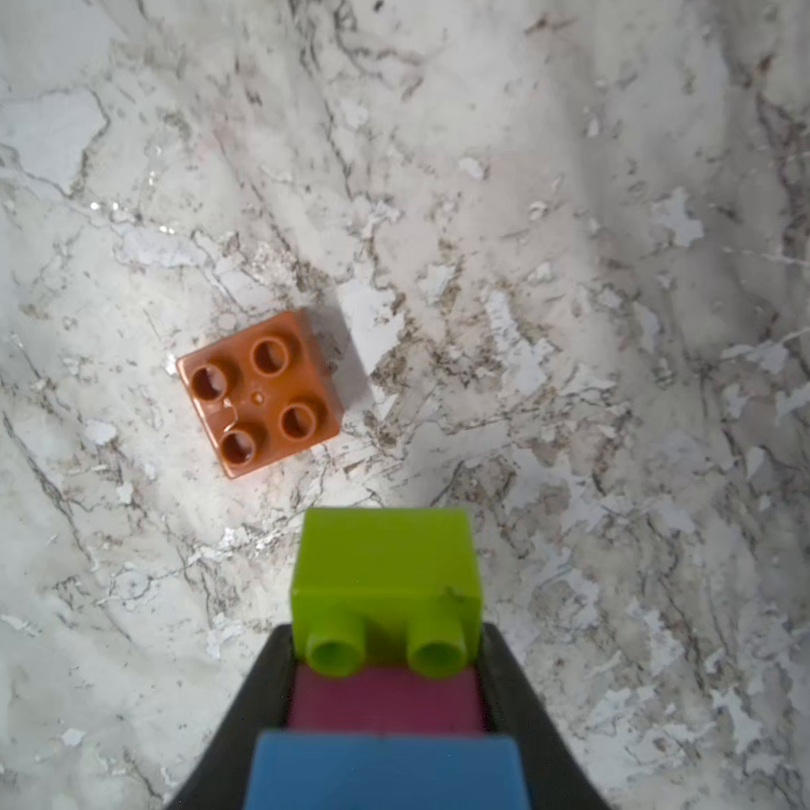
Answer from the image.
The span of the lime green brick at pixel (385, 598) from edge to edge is 0.03m.
